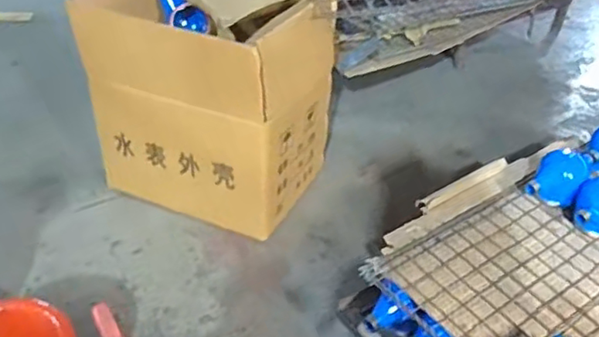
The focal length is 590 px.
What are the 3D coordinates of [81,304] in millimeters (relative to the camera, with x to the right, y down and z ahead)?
(-406, 254, 1143)

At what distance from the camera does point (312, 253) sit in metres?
1.238

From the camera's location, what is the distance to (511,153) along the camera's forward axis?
1.614 metres

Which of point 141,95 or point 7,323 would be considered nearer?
point 7,323

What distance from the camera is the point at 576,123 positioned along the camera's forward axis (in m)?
1.642

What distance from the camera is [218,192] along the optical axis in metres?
1.225

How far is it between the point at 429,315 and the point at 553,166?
37.3cm

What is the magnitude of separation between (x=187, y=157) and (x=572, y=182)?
73.3 cm

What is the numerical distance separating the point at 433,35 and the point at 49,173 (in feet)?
3.570

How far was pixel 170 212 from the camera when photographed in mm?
1316

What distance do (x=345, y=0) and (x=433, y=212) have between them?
1.644 ft

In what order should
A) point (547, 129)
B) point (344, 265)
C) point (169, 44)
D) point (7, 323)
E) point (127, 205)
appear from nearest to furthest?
point (7, 323)
point (169, 44)
point (344, 265)
point (127, 205)
point (547, 129)

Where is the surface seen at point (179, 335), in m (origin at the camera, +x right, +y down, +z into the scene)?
(-0.209, 0.294, 1.060)

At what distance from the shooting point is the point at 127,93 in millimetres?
1199

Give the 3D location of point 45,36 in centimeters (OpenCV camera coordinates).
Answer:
(-89.5, -46.9, 215.8)

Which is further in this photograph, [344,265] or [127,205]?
[127,205]

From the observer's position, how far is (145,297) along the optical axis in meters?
1.125

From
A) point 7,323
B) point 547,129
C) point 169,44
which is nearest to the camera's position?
point 7,323

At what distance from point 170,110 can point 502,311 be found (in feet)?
2.328

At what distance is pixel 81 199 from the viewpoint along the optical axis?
141.4 cm

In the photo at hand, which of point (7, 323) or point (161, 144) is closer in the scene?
point (7, 323)

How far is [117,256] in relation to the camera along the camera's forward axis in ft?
4.042

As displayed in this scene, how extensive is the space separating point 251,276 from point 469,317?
0.499 meters
